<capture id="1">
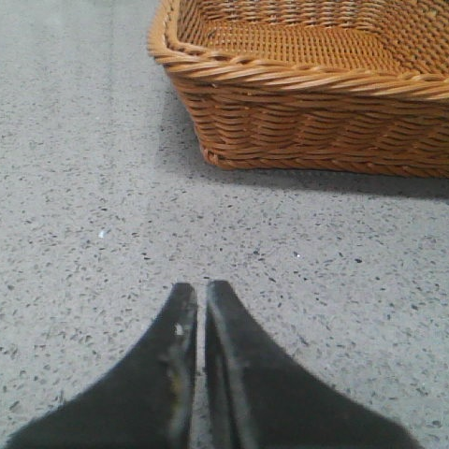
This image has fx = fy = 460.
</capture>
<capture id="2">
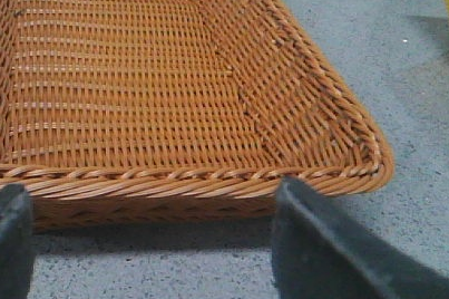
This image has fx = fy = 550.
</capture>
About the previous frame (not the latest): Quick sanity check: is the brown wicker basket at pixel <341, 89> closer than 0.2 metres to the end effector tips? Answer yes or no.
yes
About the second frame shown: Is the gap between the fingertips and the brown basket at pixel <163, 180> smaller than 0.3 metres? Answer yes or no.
yes
